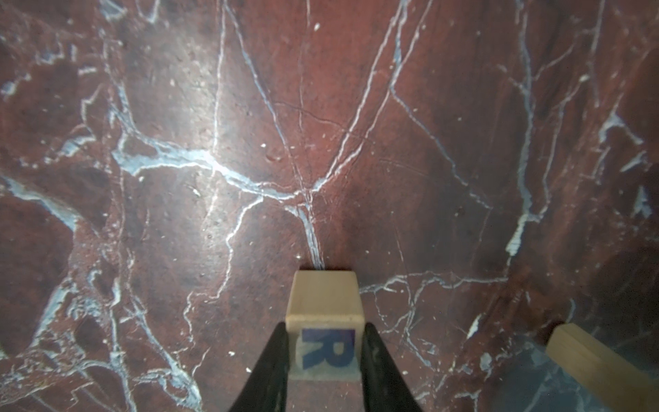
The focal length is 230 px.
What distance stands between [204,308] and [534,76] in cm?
17.8

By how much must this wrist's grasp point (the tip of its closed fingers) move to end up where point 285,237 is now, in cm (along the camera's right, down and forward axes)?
(-1.9, -3.5, 1.5)

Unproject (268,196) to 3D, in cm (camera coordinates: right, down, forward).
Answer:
(-2.5, -0.2, 10.3)

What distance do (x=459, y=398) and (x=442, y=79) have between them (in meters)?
0.177

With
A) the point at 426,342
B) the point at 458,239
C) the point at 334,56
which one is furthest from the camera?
the point at 426,342

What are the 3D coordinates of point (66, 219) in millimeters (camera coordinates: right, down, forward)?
(-117, 8, 105)

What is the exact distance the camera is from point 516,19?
84 millimetres

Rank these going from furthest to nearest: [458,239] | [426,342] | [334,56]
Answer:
[426,342] → [458,239] → [334,56]

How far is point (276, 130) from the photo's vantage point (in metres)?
0.095

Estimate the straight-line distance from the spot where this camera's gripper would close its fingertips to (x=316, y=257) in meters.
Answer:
0.032

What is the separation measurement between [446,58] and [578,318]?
151 millimetres

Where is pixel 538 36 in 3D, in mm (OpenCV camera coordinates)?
(79, -57, 85)

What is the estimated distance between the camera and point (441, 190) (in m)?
0.104

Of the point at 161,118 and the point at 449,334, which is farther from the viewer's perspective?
the point at 449,334

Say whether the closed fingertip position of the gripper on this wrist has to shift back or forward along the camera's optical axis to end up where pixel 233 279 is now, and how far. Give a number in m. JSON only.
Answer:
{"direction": "forward", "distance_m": 0.022}

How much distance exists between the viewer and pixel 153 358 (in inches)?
5.25

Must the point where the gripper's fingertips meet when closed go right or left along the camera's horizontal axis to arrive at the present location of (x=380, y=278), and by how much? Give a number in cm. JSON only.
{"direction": "right", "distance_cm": 2.8}

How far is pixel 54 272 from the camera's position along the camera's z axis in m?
0.114

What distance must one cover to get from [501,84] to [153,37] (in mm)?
132

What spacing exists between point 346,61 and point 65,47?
4.05 inches

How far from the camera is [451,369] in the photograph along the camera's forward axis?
140mm

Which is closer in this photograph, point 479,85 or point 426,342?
point 479,85

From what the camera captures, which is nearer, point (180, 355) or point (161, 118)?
point (161, 118)

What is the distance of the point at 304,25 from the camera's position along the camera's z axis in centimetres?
8.3

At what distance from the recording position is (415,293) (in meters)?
0.121

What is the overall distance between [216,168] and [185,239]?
3.7 cm

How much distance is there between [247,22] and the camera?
83 millimetres
